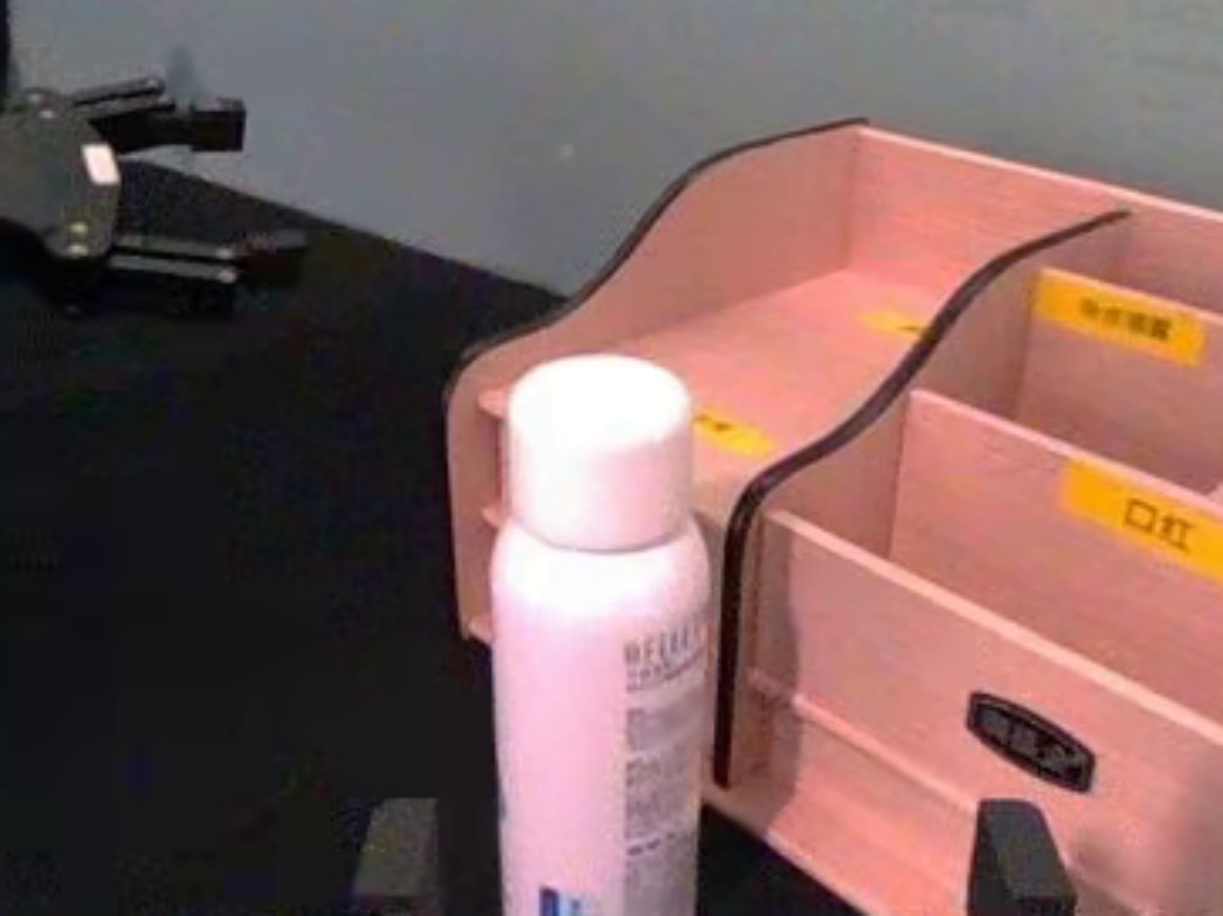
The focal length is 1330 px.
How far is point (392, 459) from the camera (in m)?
0.531
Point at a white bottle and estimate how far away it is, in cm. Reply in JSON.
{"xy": [598, 574], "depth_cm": 24.6}
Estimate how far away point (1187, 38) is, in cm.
46.2
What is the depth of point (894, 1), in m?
0.527
